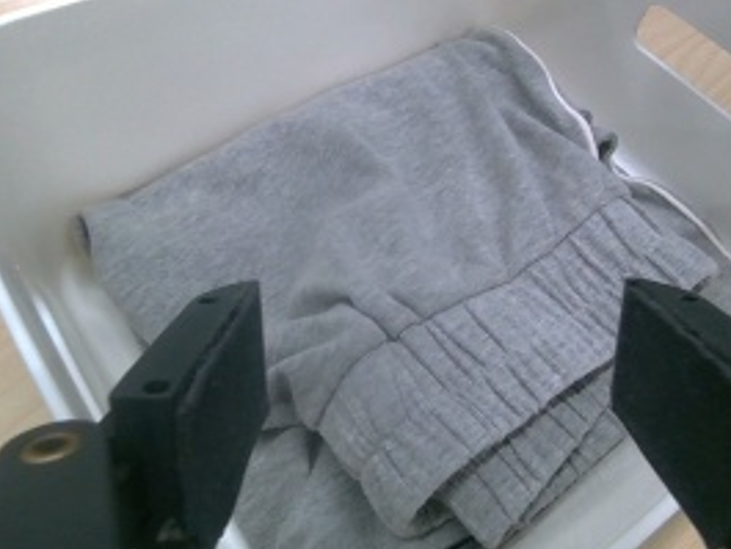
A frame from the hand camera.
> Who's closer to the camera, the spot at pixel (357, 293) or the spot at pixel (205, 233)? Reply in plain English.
The spot at pixel (357, 293), by the look of it.
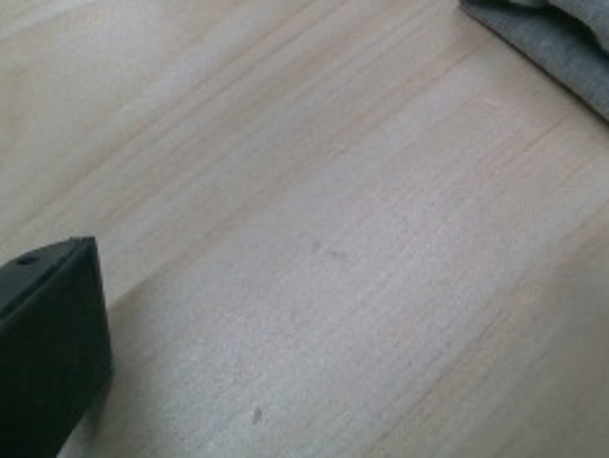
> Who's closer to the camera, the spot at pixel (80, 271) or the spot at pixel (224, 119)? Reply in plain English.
The spot at pixel (80, 271), by the look of it.
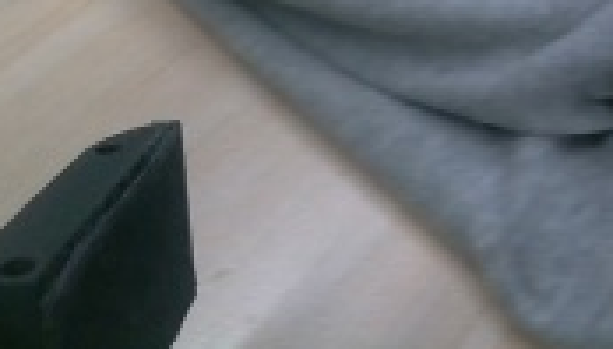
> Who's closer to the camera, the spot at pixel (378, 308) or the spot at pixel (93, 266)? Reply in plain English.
The spot at pixel (93, 266), by the look of it.
